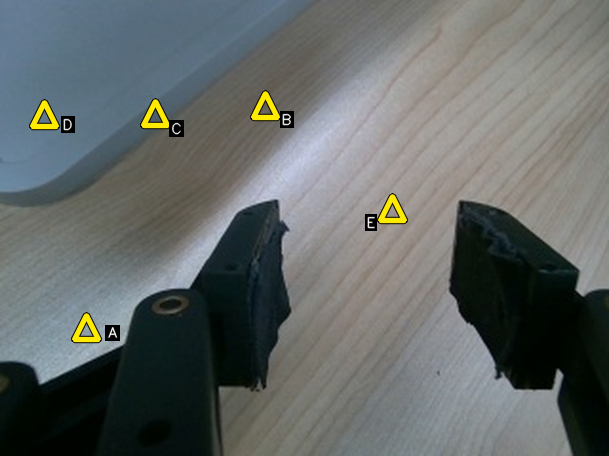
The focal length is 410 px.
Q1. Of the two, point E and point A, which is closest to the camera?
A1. Point A

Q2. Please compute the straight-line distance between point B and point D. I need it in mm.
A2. 74 mm

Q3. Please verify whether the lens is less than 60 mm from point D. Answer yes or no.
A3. No

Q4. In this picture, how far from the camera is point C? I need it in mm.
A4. 146 mm

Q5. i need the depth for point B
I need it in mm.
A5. 160 mm

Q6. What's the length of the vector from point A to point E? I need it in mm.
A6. 111 mm

